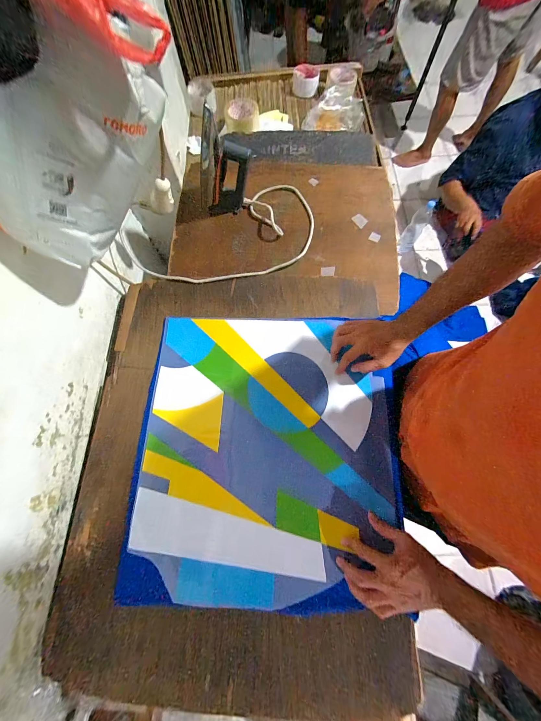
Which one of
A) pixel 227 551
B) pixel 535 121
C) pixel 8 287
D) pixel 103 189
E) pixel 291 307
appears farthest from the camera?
pixel 535 121

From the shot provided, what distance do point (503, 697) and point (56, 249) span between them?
6.119ft

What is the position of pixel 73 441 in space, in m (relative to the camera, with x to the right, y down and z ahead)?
(-0.403, 0.165, 0.529)

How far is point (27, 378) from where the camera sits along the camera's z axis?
436 mm

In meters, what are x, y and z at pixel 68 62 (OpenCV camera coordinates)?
(-0.186, -0.276, 0.239)

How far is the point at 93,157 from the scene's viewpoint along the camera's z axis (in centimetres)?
31.3

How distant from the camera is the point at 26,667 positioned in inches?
16.33

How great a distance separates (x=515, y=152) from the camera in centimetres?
122.1

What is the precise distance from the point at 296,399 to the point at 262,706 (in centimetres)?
48.9

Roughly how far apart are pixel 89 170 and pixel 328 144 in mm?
711

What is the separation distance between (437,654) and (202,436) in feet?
4.617

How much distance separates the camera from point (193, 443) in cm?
52.8

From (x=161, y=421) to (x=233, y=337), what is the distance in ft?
0.768

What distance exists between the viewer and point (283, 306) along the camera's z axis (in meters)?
0.613

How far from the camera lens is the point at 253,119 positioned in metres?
0.773

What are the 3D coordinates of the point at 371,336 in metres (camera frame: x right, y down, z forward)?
(0.197, -0.048, 0.502)

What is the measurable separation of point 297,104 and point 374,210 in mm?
558

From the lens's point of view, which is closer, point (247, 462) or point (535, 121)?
point (247, 462)

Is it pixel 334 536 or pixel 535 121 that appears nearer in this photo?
pixel 334 536

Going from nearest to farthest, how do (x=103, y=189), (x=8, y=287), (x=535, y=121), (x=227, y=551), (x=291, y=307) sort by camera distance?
(x=103, y=189) < (x=8, y=287) < (x=227, y=551) < (x=291, y=307) < (x=535, y=121)

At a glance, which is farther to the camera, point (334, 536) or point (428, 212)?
point (428, 212)

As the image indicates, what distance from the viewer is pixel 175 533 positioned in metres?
0.488

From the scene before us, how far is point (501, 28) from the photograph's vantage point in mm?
1146
